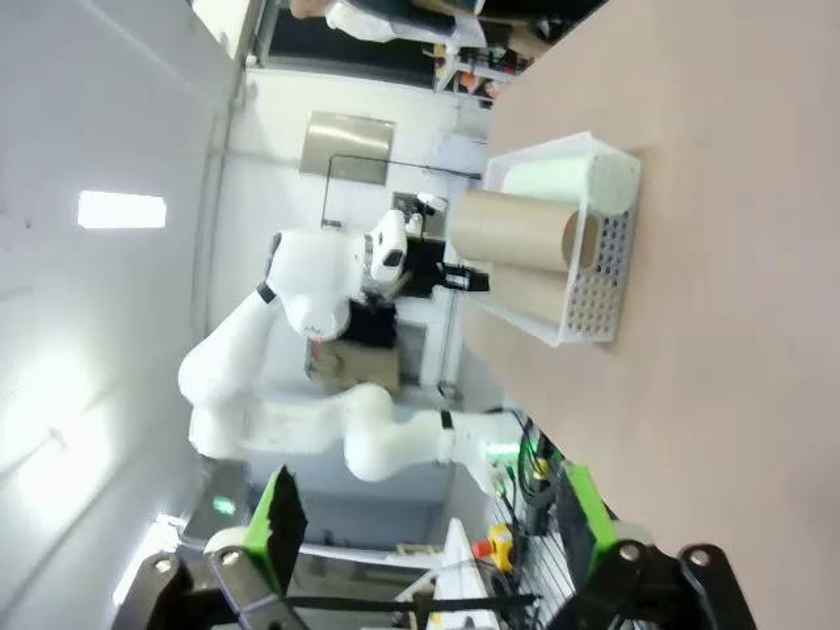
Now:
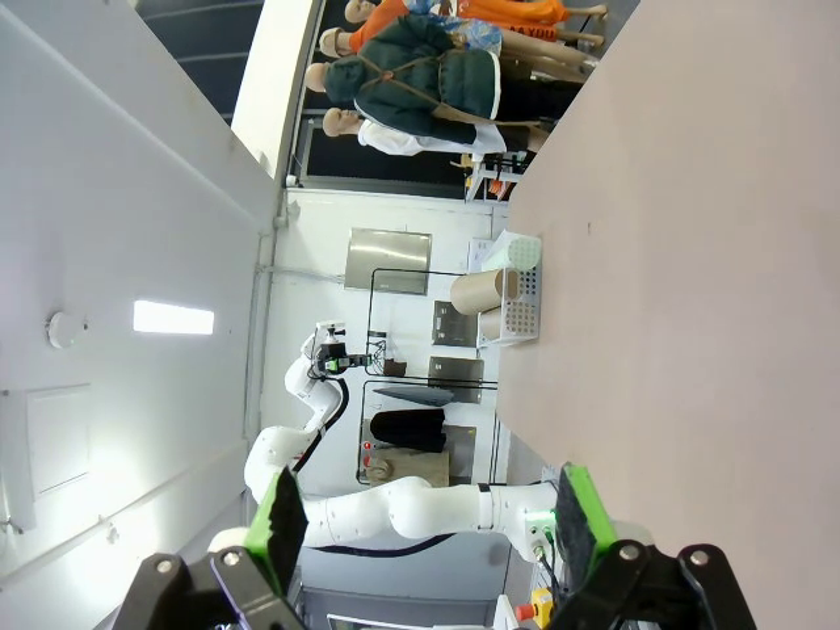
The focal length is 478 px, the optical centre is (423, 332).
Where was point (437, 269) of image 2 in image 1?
[398, 159]
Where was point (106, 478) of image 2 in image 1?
[52, 386]
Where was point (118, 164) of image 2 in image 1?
[66, 51]
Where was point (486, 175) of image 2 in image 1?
[459, 67]
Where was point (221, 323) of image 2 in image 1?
[171, 213]
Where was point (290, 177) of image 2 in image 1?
[251, 58]
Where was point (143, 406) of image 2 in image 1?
[89, 305]
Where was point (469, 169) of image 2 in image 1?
[441, 60]
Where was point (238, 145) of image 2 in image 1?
[198, 25]
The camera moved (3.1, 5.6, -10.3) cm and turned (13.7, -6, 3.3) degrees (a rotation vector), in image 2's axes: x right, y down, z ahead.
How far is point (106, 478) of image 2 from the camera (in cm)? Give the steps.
In image 1: (52, 386)
Lens distortion: too large to triangulate
Depth ≈ 188.5 cm
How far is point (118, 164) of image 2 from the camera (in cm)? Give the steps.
In image 1: (66, 51)
Lens distortion: too large to triangulate
Depth ≈ 183.2 cm
